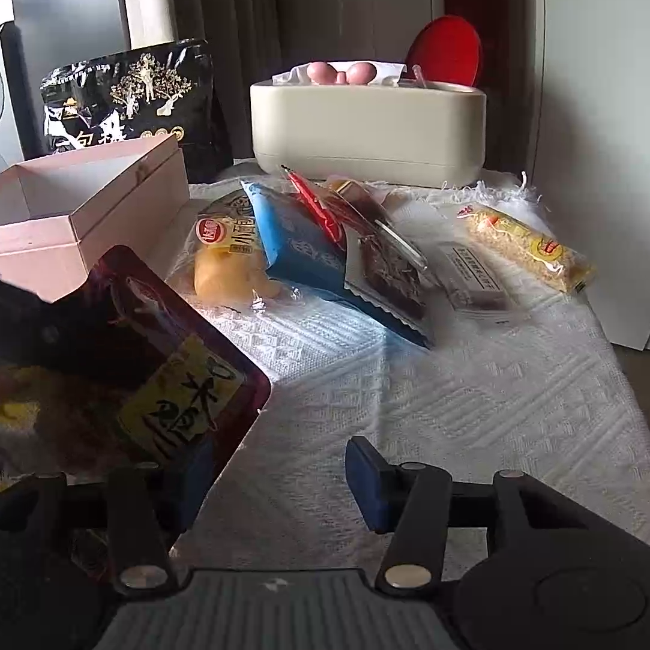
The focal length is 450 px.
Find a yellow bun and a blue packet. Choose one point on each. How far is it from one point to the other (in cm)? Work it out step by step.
Yellow bun: at (225, 278), depth ≈ 24.3 cm
Blue packet: at (302, 254), depth ≈ 20.4 cm
Offset across the image ≈ 4.0 cm
Depth offset = 24.3 - 20.4 = 3.9 cm
Straight-line distance = √(offset across the image² + depth offset²) = √(4.0² + 3.9²) = 5.6 cm
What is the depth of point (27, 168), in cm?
40.1
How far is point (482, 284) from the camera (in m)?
0.241
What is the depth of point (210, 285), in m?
0.246
